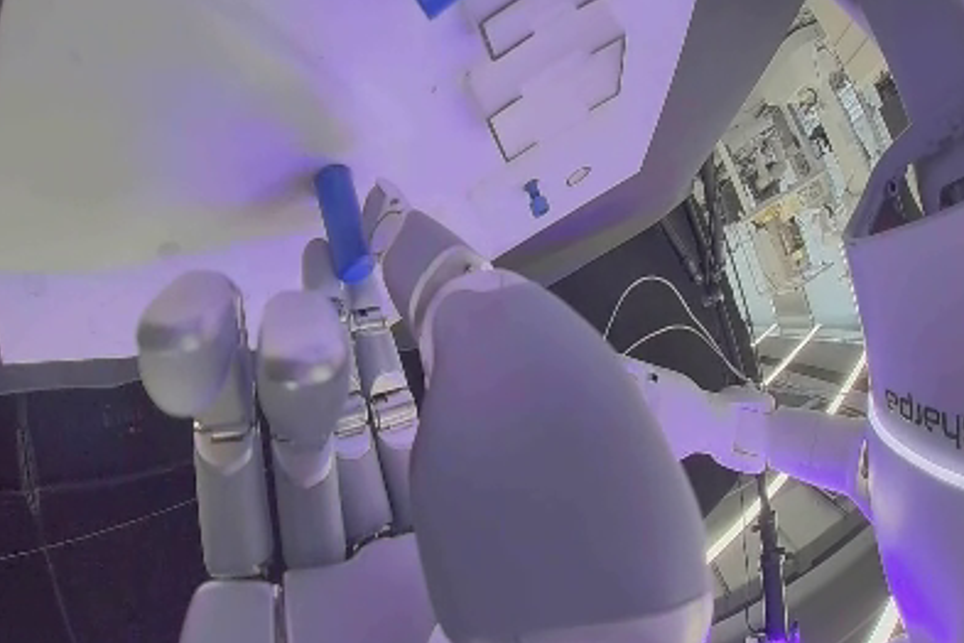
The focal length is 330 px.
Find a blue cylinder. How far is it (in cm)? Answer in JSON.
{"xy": [354, 261], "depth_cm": 12.2}
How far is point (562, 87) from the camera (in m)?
0.12
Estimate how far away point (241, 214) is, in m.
0.13
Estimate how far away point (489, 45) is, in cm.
10.2
